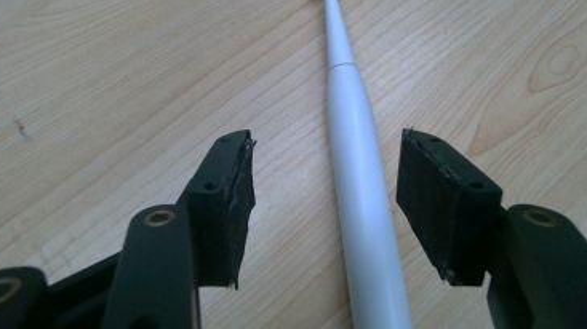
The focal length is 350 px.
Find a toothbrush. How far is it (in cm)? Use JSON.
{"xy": [379, 309], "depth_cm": 14.7}
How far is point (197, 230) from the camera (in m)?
0.074
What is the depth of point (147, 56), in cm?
20.5
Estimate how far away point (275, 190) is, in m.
0.183
